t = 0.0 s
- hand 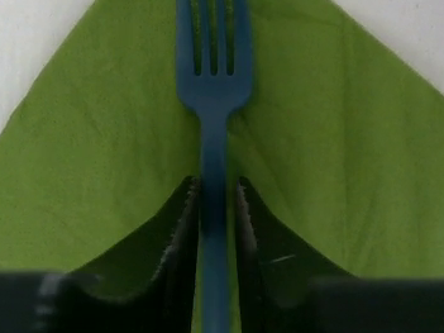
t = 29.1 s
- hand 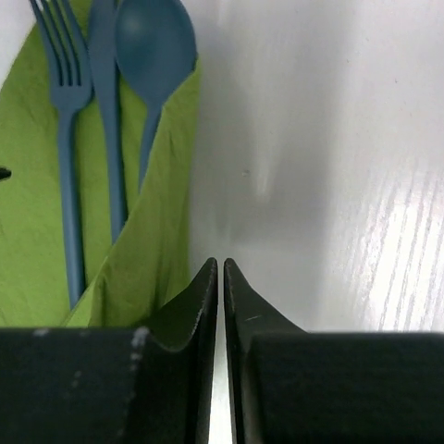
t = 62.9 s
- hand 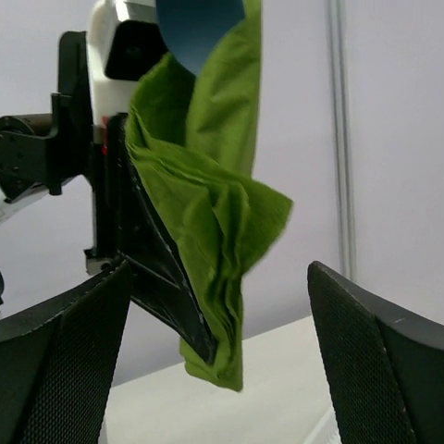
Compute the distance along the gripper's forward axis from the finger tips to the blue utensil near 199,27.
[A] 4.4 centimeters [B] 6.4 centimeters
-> [B] 6.4 centimeters
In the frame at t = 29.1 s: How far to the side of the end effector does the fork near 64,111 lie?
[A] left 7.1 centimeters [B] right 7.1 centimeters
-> [A] left 7.1 centimeters
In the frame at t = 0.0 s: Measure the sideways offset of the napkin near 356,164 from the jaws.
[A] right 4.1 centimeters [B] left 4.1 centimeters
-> [A] right 4.1 centimeters
